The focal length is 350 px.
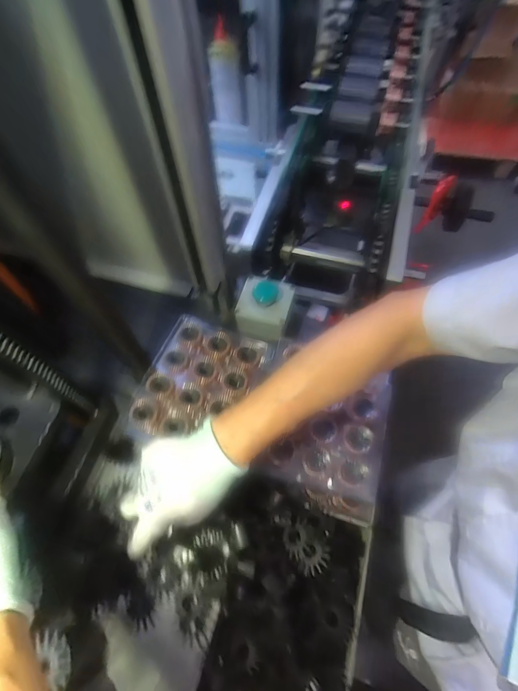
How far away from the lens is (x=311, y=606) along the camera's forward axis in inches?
16.39

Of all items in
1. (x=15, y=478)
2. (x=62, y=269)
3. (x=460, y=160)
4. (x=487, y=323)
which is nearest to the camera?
(x=487, y=323)

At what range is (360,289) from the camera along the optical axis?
0.659m

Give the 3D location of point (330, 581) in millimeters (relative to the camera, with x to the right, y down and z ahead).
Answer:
(86, 285, 427)

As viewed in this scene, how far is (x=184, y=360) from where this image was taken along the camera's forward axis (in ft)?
1.650

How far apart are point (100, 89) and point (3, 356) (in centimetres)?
28.4

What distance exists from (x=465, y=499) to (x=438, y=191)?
63.1 cm

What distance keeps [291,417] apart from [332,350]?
0.076m

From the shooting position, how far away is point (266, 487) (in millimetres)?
450

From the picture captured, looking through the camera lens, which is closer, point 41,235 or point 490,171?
point 41,235

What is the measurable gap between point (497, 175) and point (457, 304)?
2.241 m

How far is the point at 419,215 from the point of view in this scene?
767mm

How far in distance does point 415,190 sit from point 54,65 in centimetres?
61.9

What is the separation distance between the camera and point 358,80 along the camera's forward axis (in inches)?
29.30

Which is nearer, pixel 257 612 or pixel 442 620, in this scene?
pixel 442 620

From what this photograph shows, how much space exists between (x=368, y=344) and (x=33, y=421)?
377mm

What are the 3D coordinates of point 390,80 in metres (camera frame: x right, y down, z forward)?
(0.295, -0.597, 0.794)

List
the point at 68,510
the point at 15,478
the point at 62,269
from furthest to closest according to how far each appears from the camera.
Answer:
the point at 68,510, the point at 15,478, the point at 62,269

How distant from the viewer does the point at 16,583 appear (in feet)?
0.723

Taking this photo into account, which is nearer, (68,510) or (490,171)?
(68,510)

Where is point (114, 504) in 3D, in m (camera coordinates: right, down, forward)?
(-0.186, 0.204, 0.455)

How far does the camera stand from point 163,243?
0.547m

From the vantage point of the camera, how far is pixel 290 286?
54.7cm
